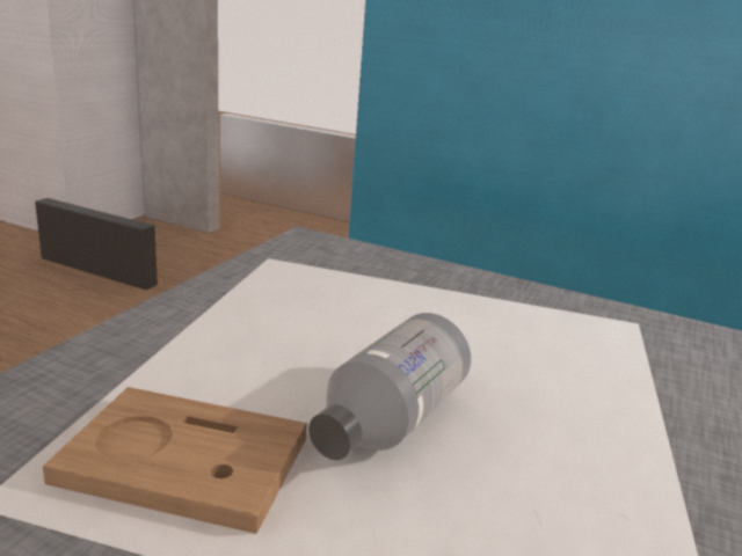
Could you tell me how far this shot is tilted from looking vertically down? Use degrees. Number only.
67
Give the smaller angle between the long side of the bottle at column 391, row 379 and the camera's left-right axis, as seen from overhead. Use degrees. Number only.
58
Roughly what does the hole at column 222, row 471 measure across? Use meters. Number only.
0.013
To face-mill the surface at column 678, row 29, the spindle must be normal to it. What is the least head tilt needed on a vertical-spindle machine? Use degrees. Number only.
90
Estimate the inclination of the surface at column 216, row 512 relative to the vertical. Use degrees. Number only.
1
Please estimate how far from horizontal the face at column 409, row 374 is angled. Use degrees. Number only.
40
